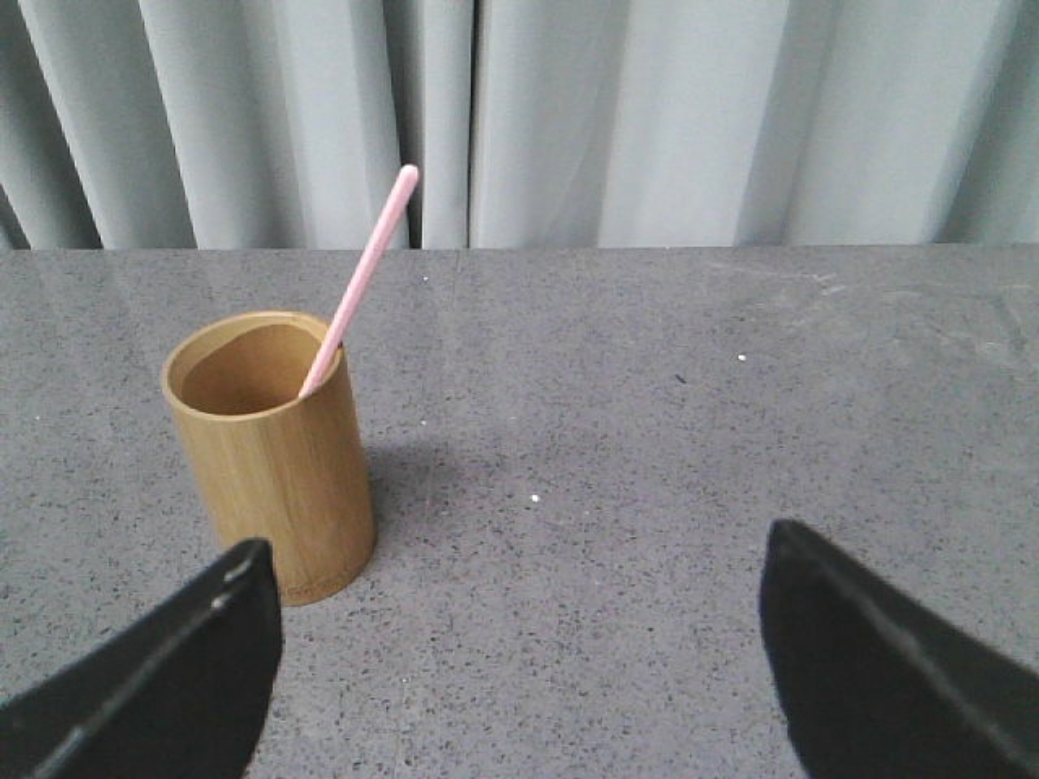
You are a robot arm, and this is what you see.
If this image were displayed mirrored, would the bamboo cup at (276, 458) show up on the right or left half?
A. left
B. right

B. right

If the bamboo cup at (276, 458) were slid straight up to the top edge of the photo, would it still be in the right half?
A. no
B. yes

A. no

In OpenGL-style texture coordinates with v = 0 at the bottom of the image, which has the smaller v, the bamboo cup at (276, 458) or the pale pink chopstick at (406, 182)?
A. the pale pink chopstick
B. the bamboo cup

B. the bamboo cup

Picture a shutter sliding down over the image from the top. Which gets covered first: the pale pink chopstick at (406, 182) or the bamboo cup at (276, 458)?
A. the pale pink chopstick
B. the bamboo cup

A. the pale pink chopstick

